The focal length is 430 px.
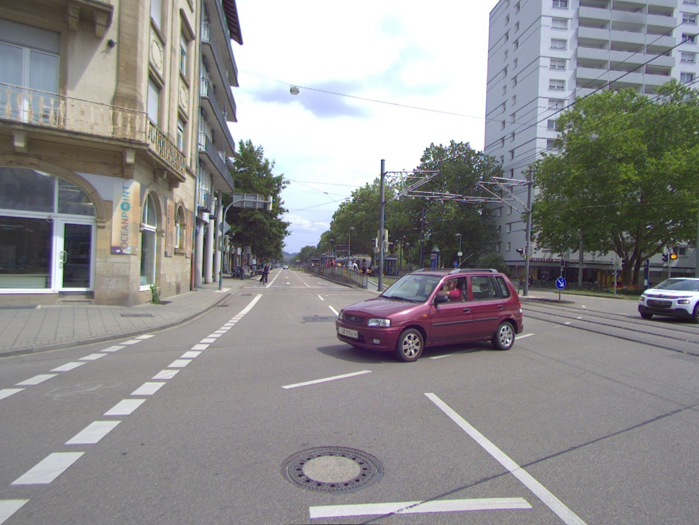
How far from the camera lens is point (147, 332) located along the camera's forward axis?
9.17 meters

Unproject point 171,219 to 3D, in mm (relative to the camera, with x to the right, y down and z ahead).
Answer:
(-7436, -1692, 17739)

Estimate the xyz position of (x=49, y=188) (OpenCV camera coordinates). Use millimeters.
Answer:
(-8587, -2022, 12108)

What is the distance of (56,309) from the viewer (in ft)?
35.7

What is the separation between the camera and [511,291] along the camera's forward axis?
8.63 metres

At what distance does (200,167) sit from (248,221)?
19938 millimetres

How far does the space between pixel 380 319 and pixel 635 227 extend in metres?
53.0

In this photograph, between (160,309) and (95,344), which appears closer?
(95,344)

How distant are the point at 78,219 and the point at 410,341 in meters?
10.8

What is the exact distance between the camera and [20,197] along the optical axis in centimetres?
1176

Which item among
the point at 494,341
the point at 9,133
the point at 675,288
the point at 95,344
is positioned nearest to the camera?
the point at 95,344

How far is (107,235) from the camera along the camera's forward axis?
1274cm

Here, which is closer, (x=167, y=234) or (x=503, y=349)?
(x=503, y=349)

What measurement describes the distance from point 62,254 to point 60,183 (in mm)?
1978

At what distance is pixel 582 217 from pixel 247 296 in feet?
129

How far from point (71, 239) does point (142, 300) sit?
9.82ft

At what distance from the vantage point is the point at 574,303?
19716 mm

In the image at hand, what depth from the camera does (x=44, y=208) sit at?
12.1 meters

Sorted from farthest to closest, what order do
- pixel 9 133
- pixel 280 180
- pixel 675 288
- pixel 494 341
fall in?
pixel 280 180, pixel 675 288, pixel 9 133, pixel 494 341

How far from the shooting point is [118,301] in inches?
511

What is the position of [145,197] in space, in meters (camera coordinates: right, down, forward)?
(-7.60, -2.30, 15.86)

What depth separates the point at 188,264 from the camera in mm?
21346

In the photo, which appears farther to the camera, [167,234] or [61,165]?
[167,234]
